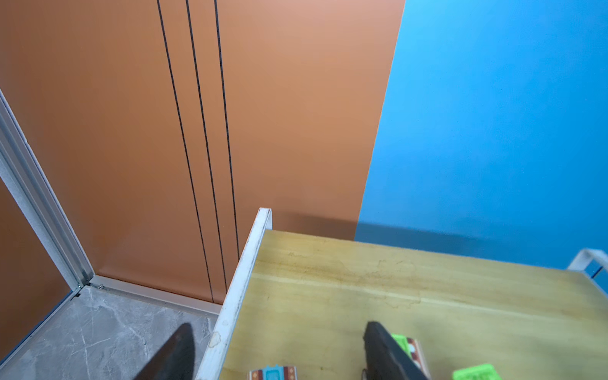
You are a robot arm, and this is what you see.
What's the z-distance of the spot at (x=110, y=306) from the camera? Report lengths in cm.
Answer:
51.9 cm
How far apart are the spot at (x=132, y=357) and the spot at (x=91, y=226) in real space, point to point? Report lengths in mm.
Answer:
267 mm
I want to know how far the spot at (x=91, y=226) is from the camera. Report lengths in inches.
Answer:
20.2 in
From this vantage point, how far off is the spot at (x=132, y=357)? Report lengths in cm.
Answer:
45.1 cm
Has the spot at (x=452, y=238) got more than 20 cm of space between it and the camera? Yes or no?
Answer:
yes
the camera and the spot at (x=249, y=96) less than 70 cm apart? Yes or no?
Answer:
yes
